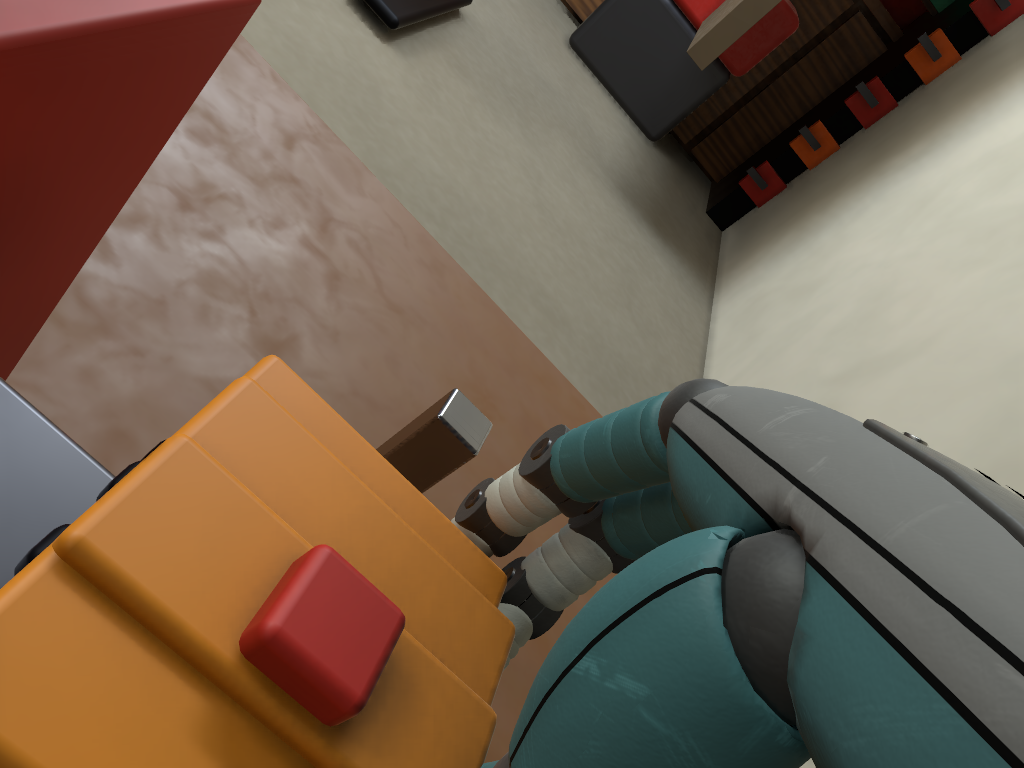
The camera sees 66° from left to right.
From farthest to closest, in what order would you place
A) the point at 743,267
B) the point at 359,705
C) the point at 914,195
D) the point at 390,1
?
1. the point at 743,267
2. the point at 914,195
3. the point at 390,1
4. the point at 359,705

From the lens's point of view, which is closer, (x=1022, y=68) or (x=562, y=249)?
(x=562, y=249)

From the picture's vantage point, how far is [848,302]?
8.816 ft

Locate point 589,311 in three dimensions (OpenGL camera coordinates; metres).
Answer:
(0.266, 0.249, -2.696)

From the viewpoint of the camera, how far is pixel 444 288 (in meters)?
0.596

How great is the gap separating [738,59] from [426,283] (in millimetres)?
4004

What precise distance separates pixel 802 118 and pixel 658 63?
0.951m

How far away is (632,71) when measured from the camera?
423.2cm

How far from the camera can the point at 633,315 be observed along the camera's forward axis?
295.1 centimetres

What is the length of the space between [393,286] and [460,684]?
1.515ft

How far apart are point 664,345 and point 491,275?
3.104 ft

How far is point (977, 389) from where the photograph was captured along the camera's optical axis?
186.0 cm

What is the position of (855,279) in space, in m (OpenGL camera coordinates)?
(1.217, 0.370, -2.782)

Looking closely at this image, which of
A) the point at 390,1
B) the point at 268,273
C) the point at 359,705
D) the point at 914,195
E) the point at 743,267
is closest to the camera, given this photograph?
the point at 359,705

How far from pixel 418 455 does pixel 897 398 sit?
2031mm

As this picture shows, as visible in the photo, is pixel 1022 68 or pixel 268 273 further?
pixel 1022 68

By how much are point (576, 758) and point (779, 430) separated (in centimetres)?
4.3

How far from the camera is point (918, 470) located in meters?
0.077

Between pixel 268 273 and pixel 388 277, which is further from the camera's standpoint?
pixel 388 277

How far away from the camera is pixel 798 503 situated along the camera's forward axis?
0.079 m

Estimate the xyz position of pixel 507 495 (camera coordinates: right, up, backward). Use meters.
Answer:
(-0.001, -0.022, -0.156)

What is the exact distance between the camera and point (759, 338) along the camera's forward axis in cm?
300.3

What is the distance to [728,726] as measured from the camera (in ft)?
0.238
